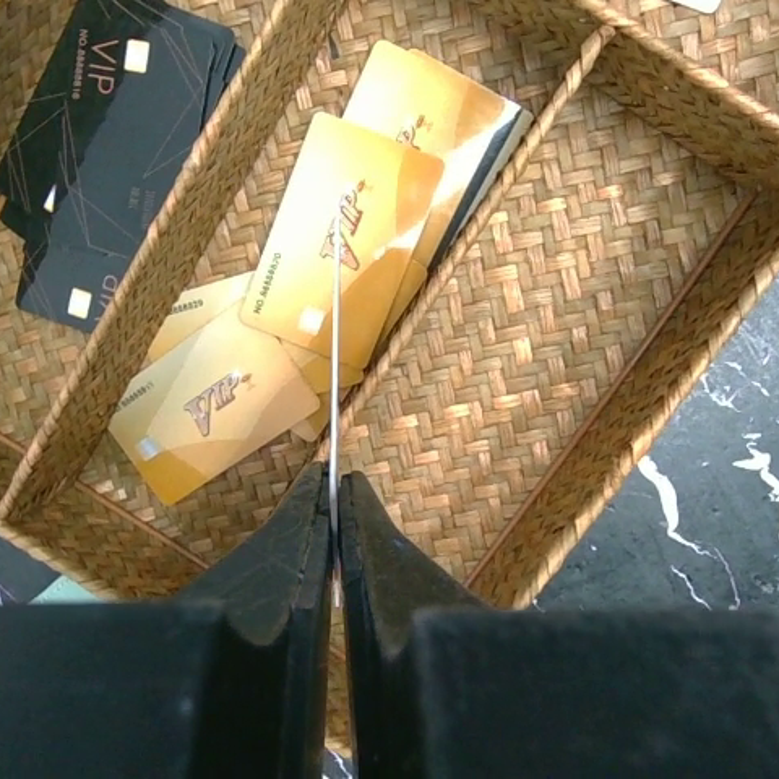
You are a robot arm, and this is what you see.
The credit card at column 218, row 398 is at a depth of 29 cm.
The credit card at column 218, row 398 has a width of 5 cm.
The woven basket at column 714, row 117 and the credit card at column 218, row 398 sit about 20 cm from each other.
